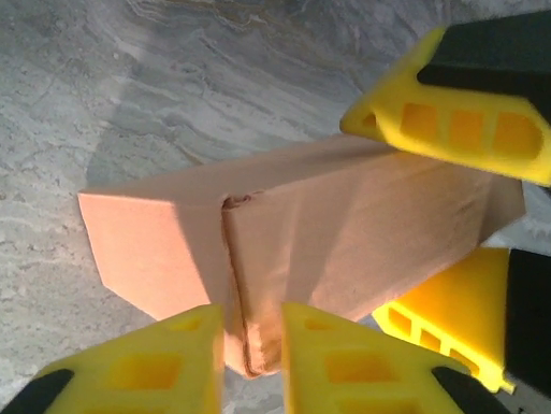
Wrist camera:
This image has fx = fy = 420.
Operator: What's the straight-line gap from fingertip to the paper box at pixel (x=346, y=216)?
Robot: 0.040 metres.
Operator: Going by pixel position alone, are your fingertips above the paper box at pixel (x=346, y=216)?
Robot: No.
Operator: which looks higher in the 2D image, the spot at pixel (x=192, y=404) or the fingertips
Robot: The fingertips.
